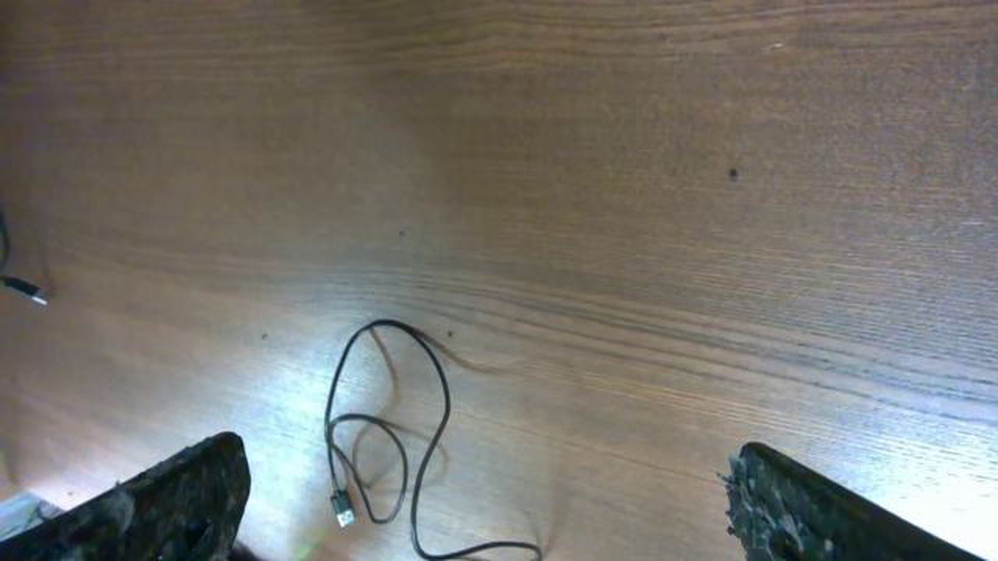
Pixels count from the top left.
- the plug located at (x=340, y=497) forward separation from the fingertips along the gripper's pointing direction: 25 centimetres
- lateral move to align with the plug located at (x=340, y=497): 14 centimetres left
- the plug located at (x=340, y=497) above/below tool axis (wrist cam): 28 centimetres down
